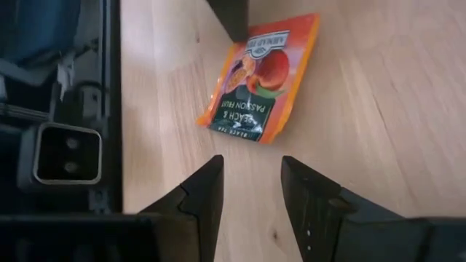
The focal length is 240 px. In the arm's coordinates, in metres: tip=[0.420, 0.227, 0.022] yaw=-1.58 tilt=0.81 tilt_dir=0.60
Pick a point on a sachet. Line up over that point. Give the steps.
Sachet: pixel (262, 76)
Spot straight below the gripper: (276, 175)
Gap right in the picture ~ -0.003 m
Gap up in the picture ~ 0.058 m
Picture right, in the arm's axes = (cos(yaw), sin(yaw)) = (cos(-1.58), sin(-1.58)) = (-0.009, -1.000)
Picture up, in the arm's axes = (-sin(yaw), cos(yaw)) = (1.000, -0.009)
Move = gap right * picture right + gap up * picture up = -0.003 * (-0.009, -1.000) + 0.058 * (1.000, -0.009) = (0.058, 0.002) m
New position = tip + move = (0.420, 0.227) + (0.058, 0.002) = (0.478, 0.229) m
Distance to move = sqrt(0.058**2 + 0.002**2) = 0.058 m
Already lined up (within 0.02 m)? 0.058 >= 0.02, so no
